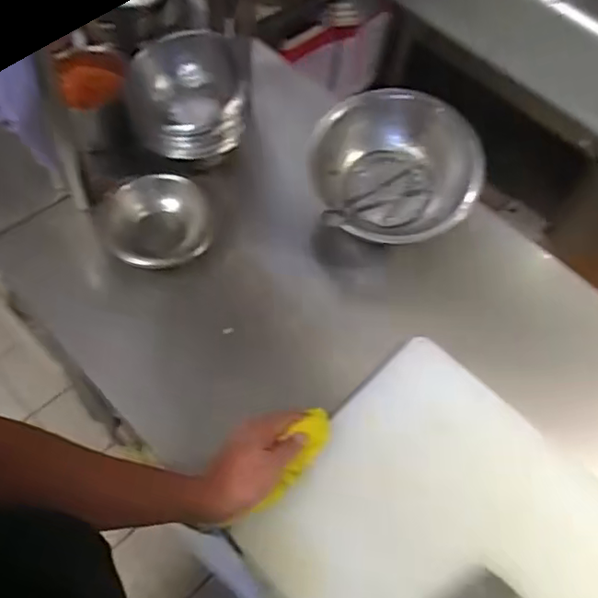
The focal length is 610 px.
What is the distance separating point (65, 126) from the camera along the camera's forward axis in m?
0.689

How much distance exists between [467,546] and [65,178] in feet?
2.248

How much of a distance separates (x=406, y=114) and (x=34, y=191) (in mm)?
515

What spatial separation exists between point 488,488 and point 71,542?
1.640 ft

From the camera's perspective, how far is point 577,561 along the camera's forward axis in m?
0.650

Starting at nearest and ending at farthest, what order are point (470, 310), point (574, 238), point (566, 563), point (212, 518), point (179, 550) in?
1. point (212, 518)
2. point (566, 563)
3. point (470, 310)
4. point (179, 550)
5. point (574, 238)

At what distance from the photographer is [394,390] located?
743 millimetres

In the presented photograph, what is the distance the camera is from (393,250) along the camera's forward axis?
2.878 ft

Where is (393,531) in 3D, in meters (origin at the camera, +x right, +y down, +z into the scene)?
(0.110, 0.271, 0.708)

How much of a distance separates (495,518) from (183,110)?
0.635 m

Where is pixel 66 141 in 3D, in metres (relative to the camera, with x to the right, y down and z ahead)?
(-0.269, -0.182, 0.702)

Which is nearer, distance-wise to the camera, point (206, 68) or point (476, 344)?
point (206, 68)

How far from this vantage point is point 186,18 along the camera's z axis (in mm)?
970

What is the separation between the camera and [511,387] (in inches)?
35.67

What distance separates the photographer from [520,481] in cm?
69.3

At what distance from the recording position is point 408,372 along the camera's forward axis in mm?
744

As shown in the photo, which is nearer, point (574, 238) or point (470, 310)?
point (470, 310)

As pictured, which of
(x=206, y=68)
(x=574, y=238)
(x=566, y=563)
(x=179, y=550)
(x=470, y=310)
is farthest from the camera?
(x=574, y=238)

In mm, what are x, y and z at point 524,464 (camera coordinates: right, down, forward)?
(260, 190, 698)

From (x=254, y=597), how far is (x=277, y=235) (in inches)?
25.30

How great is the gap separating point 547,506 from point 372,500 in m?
0.196

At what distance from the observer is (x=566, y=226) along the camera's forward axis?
1523 millimetres

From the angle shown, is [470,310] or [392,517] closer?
[392,517]
